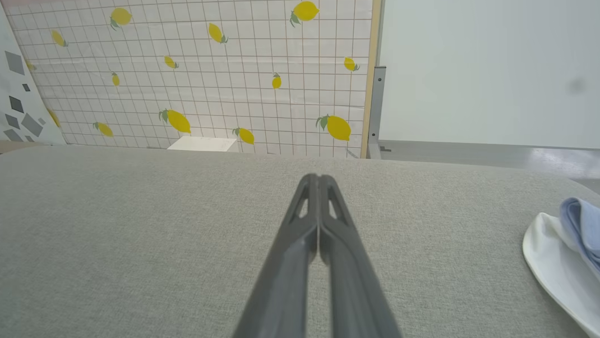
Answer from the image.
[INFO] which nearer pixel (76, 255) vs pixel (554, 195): Pixel (76, 255)
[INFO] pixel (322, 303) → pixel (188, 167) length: 299mm
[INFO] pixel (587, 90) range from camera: 867mm
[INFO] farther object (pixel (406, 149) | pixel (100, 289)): Pixel (406, 149)
